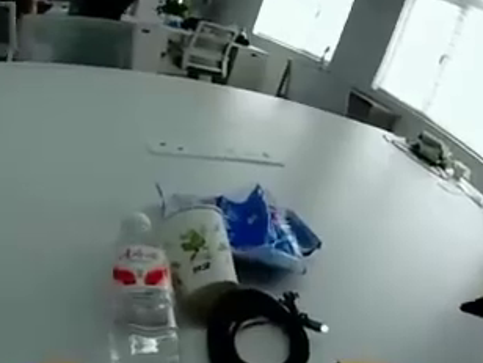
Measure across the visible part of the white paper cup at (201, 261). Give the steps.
Physical span ≈ 9.0 cm
Opposite edges: (187, 209), (212, 302)
Span in pixels = √((212 - 187)² + (302 - 209)²) = 96 px
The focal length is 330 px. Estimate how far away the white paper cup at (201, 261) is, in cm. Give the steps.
Distance = focal length · physical span / span in pixels = 330 · 9.0 / 96 = 30.9 cm
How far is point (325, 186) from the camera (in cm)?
65.6
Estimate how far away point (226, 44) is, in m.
3.11
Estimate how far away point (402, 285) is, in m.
0.45
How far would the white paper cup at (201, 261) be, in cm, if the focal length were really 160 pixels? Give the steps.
Distance = focal length · physical span / span in pixels = 160 · 9.0 / 96 = 15.0 cm
